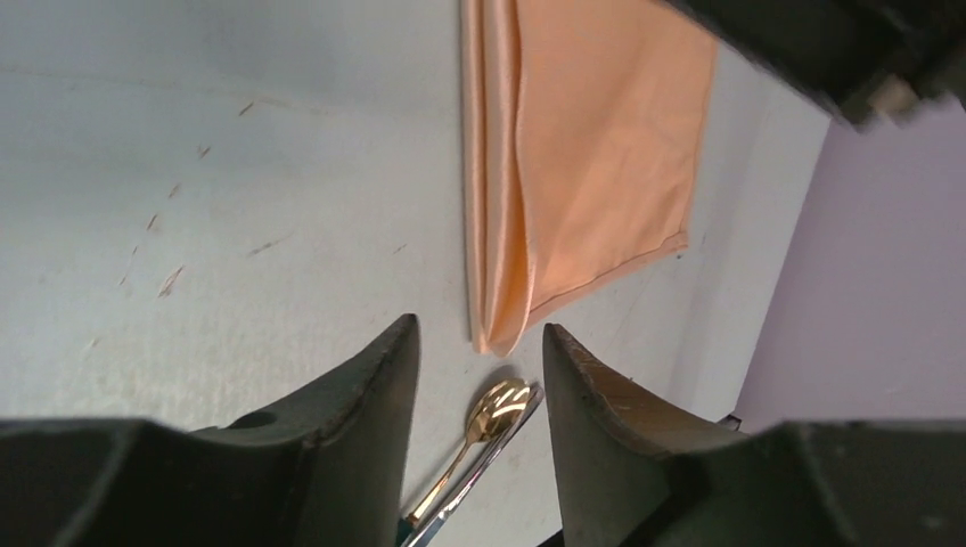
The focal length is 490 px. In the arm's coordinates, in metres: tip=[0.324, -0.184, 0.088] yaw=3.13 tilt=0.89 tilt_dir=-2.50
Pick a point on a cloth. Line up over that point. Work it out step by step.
Cloth: at (588, 71)
Going straight down, the gripper lands at: (347, 267)
Gap right in the image ≈ 0.151 m
Gap up in the image ≈ 0.076 m
Image right, in the arm's axes = (cos(yaw), sin(yaw)) = (cos(3.13), sin(3.13)) = (-1.000, 0.012)
Image up, in the arm's axes = (-sin(yaw), cos(yaw)) = (-0.012, -1.000)
Move = gap right × image right + gap up × image up = 0.151 × (-1.000, 0.012) + 0.076 × (-0.012, -1.000) = (-0.152, -0.074) m
Target = tip + move = (0.324, -0.184) + (-0.152, -0.074) = (0.172, -0.258) m
Length of the move = √((-0.152)² + (-0.074)²) = 0.169 m
Lined up to begin with (within 0.02 m)? 0.169 ≥ 0.02, so no
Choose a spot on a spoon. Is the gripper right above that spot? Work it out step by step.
Spoon: at (494, 415)
Going straight down, the gripper lands at: (347, 267)
Gap right in the image ≈ 0.080 m
Gap up in the image ≈ -0.115 m
Image right, in the arm's axes = (cos(yaw), sin(yaw)) = (cos(3.13), sin(3.13)) = (-1.000, 0.012)
Image up, in the arm's axes = (-sin(yaw), cos(yaw)) = (-0.012, -1.000)
Move = gap right × image right + gap up × image up = 0.080 × (-1.000, 0.012) + (-0.115) × (-0.012, -1.000) = (-0.079, 0.116) m
Target = tip + move = (0.324, -0.184) + (-0.079, 0.116) = (0.245, -0.068) m
Length of the move = √((-0.079)² + 0.116²) = 0.140 m
Lined up (within 0.02 m)? 0.140 ≥ 0.02, so no
